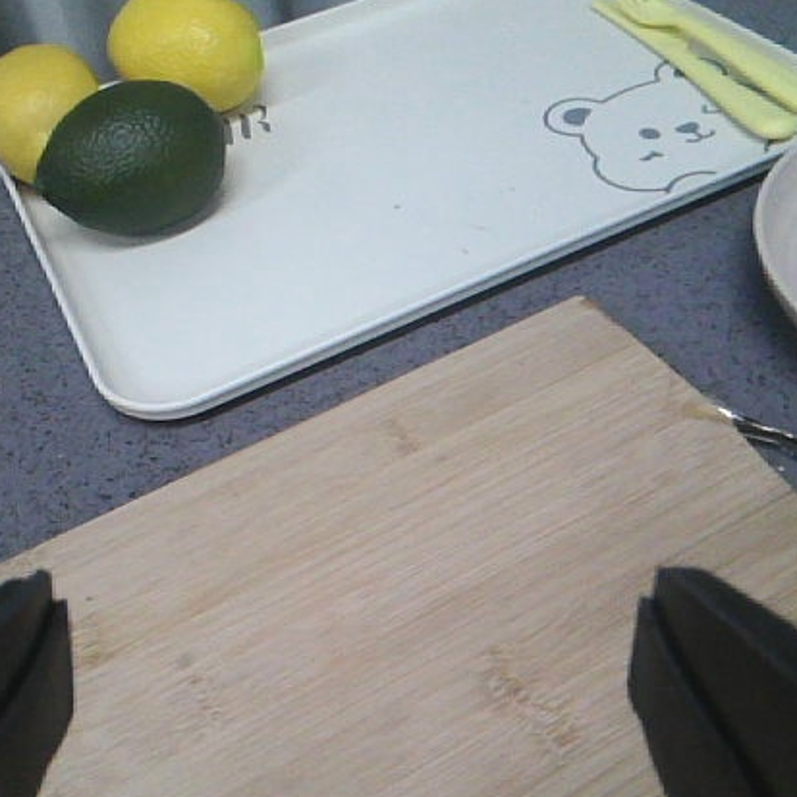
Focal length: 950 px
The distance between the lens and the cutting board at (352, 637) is 28.0 centimeters.
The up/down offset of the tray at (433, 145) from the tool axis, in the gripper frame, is 3.2 centimeters up.
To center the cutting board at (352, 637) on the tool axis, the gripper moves 0.4 centimeters right and 8.7 centimeters down.
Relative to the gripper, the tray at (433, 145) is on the right.
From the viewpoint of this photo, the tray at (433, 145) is 47.2 centimeters away.
